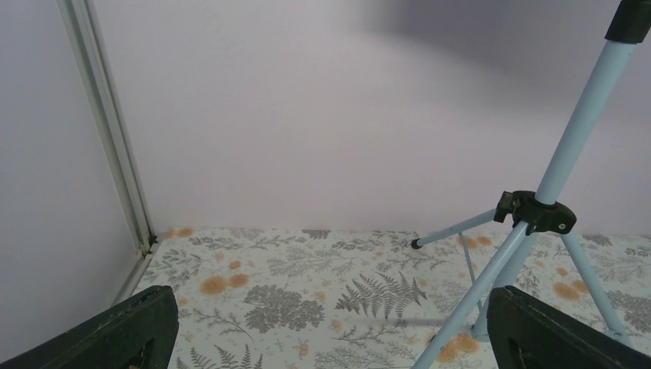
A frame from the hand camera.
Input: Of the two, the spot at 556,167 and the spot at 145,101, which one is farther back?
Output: the spot at 145,101
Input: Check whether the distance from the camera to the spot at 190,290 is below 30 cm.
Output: no
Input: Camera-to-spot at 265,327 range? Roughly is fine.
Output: approximately 49 cm
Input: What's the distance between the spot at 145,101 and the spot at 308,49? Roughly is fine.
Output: approximately 28 cm
